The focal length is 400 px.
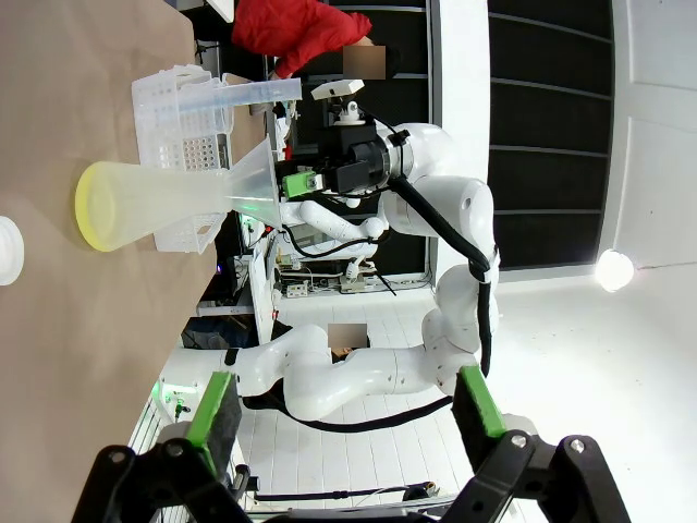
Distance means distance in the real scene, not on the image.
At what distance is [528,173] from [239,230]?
13.175 feet

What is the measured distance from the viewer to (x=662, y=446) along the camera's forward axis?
2.209 meters

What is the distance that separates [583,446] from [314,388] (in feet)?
2.386

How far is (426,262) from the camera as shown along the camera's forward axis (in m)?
5.172

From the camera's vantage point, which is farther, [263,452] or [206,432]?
[263,452]

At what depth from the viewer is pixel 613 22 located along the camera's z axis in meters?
3.566

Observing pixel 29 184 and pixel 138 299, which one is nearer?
pixel 29 184

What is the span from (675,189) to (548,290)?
2126 millimetres

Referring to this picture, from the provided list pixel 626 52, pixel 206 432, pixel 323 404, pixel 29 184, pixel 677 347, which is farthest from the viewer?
pixel 626 52

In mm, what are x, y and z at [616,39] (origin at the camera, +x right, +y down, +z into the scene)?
(3536, -2990, 3639)

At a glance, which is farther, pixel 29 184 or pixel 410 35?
pixel 410 35

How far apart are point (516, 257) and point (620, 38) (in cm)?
341.7

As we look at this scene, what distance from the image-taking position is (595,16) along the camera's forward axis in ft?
11.676

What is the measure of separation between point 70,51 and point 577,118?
534.9 centimetres

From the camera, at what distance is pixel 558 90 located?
4.044 metres

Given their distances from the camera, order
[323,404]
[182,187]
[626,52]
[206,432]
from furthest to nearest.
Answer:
[626,52], [323,404], [182,187], [206,432]

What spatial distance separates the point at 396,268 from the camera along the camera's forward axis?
205.98 inches

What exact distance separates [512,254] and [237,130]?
4.343 m

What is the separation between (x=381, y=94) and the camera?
4356 mm

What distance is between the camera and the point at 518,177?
4.558m

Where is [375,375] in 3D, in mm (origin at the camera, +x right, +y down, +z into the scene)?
(62, 232, 836)

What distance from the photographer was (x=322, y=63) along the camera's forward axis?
13.786ft

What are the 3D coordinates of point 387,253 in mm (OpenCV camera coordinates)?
(529, -197, 5123)
